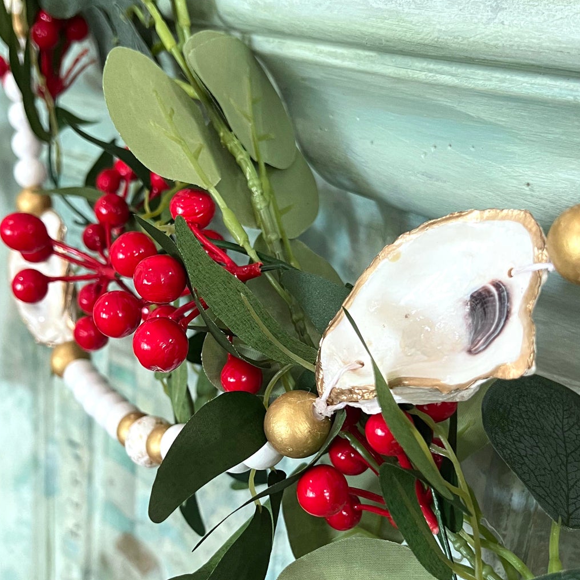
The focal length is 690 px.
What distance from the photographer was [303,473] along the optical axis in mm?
282

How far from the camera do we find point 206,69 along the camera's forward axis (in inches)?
11.5

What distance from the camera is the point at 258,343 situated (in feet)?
0.87

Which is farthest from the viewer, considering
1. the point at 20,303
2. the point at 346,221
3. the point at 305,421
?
the point at 20,303

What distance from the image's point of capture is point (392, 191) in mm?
301

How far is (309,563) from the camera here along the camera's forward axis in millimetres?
295

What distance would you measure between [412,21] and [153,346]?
0.50ft

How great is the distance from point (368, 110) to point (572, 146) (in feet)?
0.28

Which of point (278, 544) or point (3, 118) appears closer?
point (278, 544)

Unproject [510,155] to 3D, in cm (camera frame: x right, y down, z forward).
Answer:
(8, -5, 25)

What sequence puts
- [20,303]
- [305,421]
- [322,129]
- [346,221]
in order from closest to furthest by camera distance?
1. [305,421]
2. [322,129]
3. [346,221]
4. [20,303]

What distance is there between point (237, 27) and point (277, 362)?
15cm

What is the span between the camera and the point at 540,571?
34 cm

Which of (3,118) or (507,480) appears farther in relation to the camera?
(3,118)

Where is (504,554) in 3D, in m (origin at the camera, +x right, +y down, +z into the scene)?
(0.09, 0.11, 0.28)

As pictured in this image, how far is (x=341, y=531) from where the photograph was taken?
366 millimetres

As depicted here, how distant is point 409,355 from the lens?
0.81 feet

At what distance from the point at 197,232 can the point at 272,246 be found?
0.04 meters

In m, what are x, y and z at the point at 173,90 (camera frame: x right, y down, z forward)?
(-0.05, -0.09, 0.31)

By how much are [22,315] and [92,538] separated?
26 centimetres

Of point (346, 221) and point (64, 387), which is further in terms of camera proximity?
point (64, 387)

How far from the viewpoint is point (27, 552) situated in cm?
74

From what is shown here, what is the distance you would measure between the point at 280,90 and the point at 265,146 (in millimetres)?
34
